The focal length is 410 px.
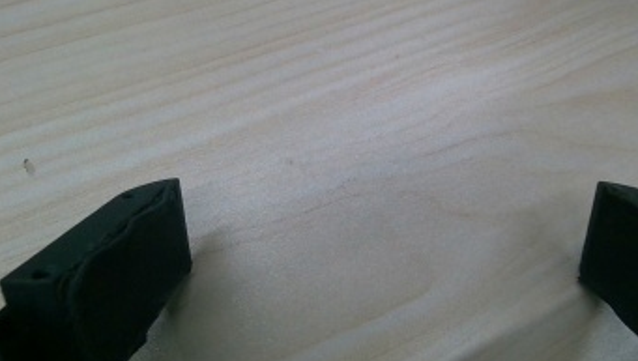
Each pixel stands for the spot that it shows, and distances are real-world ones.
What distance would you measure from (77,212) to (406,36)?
105 millimetres

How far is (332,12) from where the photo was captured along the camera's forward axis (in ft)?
0.435

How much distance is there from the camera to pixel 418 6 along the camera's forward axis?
13.1 cm

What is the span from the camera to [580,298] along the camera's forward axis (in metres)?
0.088

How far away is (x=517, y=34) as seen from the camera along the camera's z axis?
0.124 m

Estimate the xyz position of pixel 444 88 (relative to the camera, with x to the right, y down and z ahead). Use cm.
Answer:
(3.7, -2.7, 11.6)

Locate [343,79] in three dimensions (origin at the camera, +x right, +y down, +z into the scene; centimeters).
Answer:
(0.7, -3.0, 12.0)

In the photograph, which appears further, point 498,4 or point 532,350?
point 498,4

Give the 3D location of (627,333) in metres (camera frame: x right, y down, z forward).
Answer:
(0.067, 0.034, 0.084)

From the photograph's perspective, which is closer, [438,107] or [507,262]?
[507,262]

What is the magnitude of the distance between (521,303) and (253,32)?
10.9 centimetres

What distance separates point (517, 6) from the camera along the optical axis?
0.422ft

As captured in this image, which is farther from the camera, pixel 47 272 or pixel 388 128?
pixel 388 128

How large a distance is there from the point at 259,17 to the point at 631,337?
0.438 feet

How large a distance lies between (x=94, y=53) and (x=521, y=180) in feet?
0.434

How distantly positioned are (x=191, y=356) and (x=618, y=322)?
9.4 centimetres

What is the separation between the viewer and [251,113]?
0.117 metres

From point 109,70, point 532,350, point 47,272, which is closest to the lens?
point 47,272

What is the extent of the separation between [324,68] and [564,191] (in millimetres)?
75

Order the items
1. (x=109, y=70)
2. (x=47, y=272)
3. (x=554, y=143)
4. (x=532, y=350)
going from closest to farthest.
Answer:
1. (x=47, y=272)
2. (x=532, y=350)
3. (x=554, y=143)
4. (x=109, y=70)

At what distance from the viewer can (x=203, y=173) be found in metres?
0.109

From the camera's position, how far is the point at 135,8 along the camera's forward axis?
0.139m

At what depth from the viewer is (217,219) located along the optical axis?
0.103m
